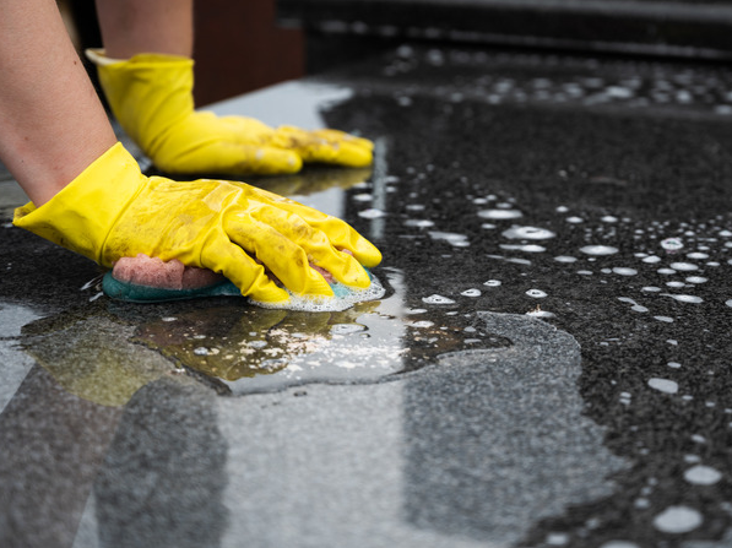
Taking 140cm as the threshold, is pixel x=72, y=343 beyond it from the camera? True or false?
False.
Answer this for the image: pixel x=166, y=114 closer to the camera than the yellow rubber glove at x=201, y=228? True or false?
False.
How far does the camera sit from the glove cuff at x=86, y=205?
Depth: 97.9cm.
How far away does the cleaning sponge at x=209, y=283 sit from the point where this was shot?
The camera is 98.1cm from the cleaning sponge at x=209, y=283.
what depth is pixel x=6, y=417 at
83.8cm, roughly.
distance from camera to pixel x=651, y=359?
91.5cm or so.
